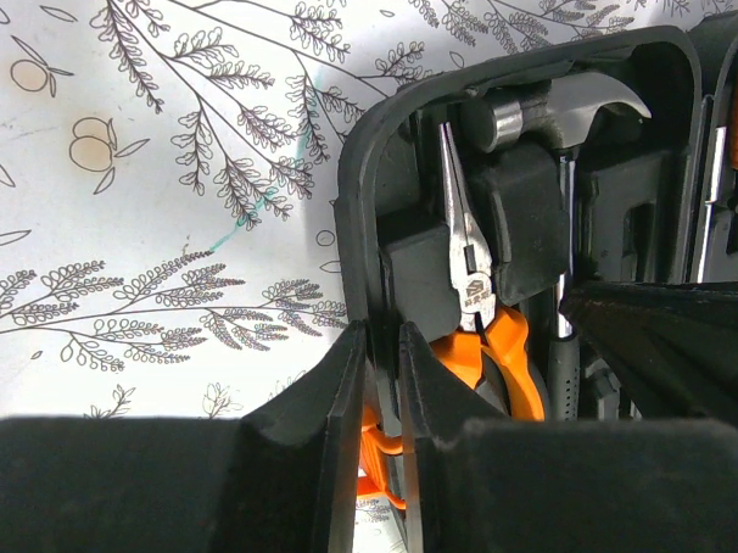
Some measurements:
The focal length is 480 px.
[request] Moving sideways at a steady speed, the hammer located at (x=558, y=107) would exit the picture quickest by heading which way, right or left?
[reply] Right
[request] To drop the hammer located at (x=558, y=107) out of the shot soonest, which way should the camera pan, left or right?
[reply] Left
